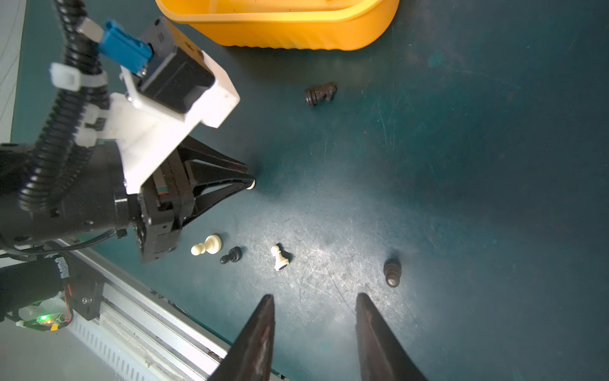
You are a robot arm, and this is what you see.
In gripper coordinates, the offset from the fingertips to the yellow storage box at (x=290, y=24) is 1.6 centimeters to the left, 12.1 centimeters up and 14.8 centimeters forward.
The sideways correction needed to align the end effector with the black pawn at (x=392, y=269) is 7.6 centimeters to the right.
The sideways correction needed to align the end effector with the white pawn at (x=212, y=245) is 11.8 centimeters to the left.
The approach depth from the fingertips to the black pawn at (x=392, y=269) is about 8.1 centimeters.
In the pointing direction, the distance still to close between the jaws and the white pawn at (x=212, y=245) is 14.1 centimeters.
